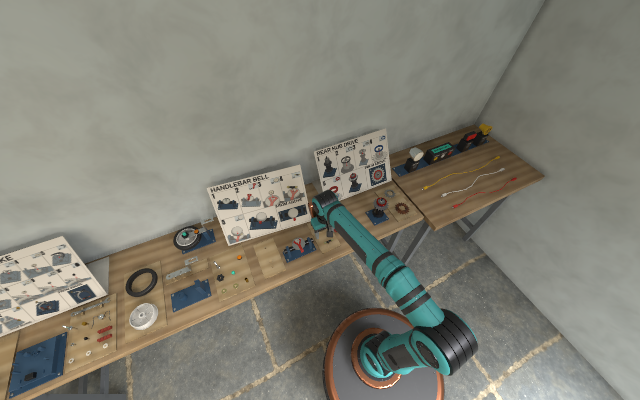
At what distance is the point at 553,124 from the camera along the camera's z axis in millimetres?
1382

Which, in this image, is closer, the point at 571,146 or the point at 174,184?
the point at 174,184

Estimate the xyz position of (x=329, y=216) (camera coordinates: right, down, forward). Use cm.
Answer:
(3.3, 5.7, 88.2)

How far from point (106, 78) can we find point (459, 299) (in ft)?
7.51

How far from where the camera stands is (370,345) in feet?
3.64

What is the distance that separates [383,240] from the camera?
1.98m

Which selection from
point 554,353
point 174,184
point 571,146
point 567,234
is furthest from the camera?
point 554,353

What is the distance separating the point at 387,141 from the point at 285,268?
93.2 cm

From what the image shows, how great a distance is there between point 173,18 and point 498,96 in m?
1.77

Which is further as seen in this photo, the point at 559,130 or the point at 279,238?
the point at 559,130

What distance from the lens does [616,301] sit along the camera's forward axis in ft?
4.59

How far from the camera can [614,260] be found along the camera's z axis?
1.34m

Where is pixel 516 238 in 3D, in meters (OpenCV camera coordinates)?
(1.401, 0.275, 1.816)

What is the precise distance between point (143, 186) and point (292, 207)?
62.1 centimetres

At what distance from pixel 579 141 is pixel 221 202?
180.4 cm

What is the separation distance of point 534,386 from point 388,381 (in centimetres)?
112.1

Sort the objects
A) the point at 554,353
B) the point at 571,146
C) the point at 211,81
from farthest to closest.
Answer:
the point at 554,353
the point at 571,146
the point at 211,81

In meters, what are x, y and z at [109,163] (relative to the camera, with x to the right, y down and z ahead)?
(-0.739, -0.128, 0.894)

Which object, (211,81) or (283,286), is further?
(283,286)

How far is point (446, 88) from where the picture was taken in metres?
1.39

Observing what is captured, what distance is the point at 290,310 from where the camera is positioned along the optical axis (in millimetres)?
1847

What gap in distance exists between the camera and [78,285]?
3.361 feet

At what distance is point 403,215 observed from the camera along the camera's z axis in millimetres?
1317
